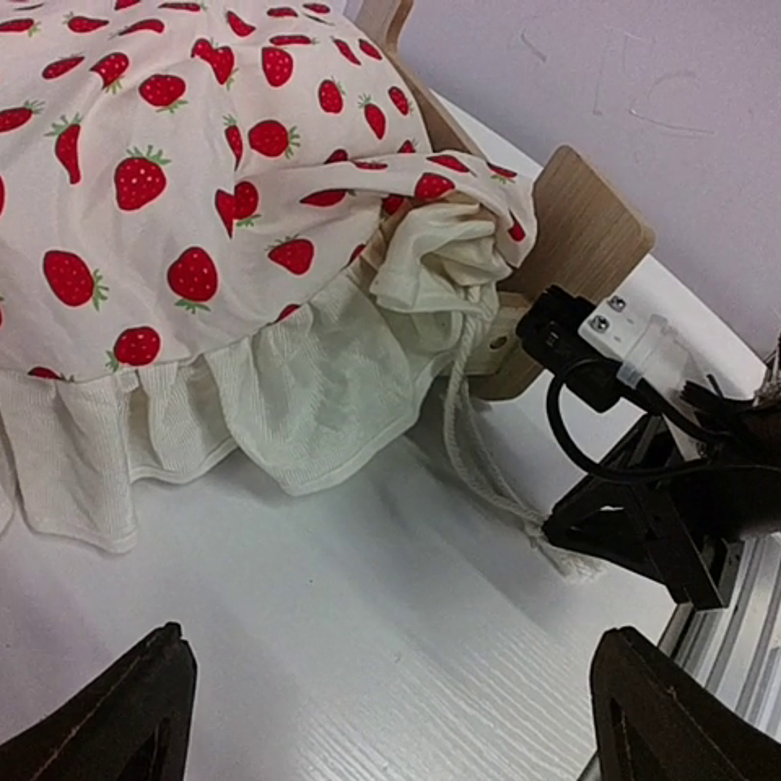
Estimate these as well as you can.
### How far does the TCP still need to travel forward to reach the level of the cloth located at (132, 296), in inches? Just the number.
3.3

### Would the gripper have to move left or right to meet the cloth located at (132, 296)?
left

